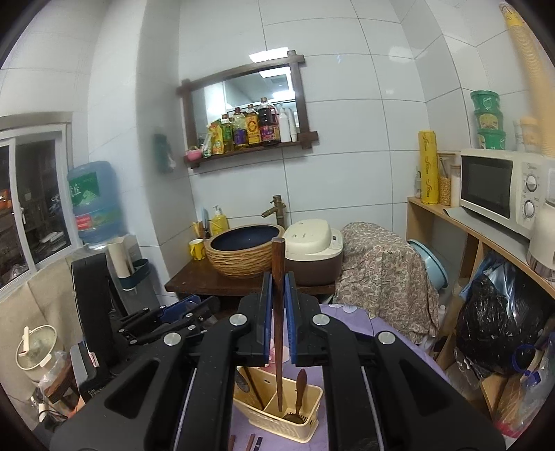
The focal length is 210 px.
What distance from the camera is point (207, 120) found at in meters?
1.114

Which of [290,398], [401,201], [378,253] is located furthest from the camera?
[401,201]

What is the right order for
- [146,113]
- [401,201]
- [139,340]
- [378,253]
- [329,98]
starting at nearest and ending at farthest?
[139,340]
[378,253]
[146,113]
[329,98]
[401,201]

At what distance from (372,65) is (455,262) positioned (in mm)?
1160

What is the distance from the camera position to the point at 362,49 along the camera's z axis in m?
0.838

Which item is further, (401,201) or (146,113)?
(401,201)

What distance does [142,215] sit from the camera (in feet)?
2.908

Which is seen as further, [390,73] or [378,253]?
[390,73]

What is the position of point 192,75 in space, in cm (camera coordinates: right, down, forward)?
(-54.1, -94.4, 102.6)

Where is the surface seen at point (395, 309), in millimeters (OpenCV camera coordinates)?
(479, 347, 725)

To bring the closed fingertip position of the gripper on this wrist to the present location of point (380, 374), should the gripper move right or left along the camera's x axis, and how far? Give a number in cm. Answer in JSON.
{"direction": "right", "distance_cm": 3.2}

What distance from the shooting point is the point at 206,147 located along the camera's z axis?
1055 millimetres

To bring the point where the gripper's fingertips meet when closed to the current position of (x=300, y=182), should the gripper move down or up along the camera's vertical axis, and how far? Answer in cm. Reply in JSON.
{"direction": "up", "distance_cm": 26.2}

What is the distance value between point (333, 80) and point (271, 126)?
1.494 ft

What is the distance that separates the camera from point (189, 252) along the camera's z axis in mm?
1164

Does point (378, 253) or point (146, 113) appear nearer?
point (378, 253)

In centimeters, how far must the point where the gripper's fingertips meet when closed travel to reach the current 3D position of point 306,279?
65.9

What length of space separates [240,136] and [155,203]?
1.790ft

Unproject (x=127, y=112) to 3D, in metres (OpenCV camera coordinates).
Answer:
(-0.734, -0.545, 0.736)

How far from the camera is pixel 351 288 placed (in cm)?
75.1

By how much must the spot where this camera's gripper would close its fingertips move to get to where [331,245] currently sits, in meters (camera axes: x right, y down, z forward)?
(0.193, 0.040, 0.630)

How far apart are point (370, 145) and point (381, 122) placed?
0.510ft

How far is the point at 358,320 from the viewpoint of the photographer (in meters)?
0.523

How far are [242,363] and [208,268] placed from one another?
3.449 ft

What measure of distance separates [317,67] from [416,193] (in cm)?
90.0

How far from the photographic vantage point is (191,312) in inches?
7.32

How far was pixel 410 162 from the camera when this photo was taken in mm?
999
